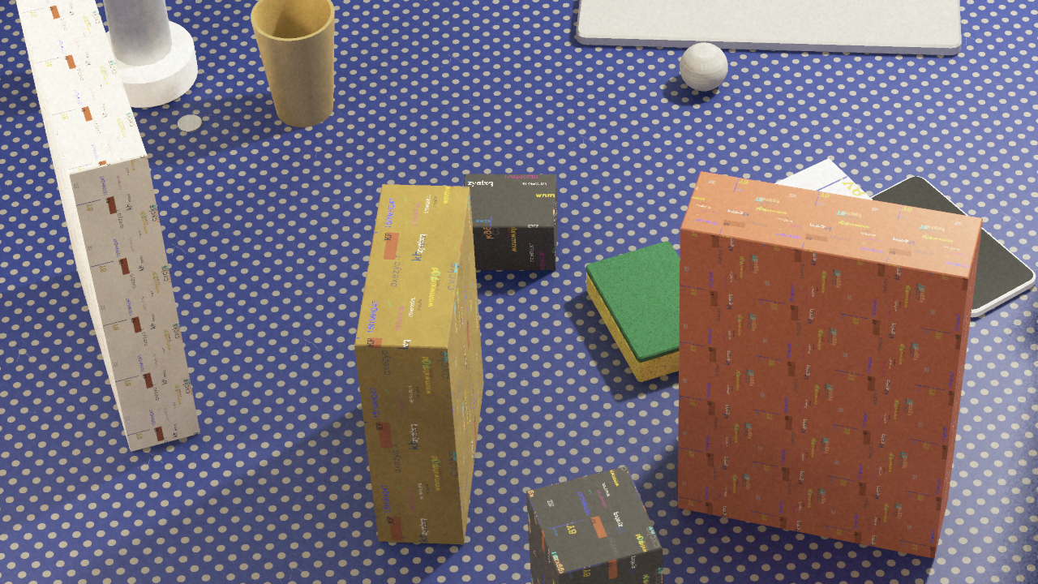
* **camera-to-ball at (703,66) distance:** 2.17 meters
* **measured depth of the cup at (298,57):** 2.12 meters
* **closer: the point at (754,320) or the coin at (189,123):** the point at (754,320)
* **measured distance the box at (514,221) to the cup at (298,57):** 0.25 meters
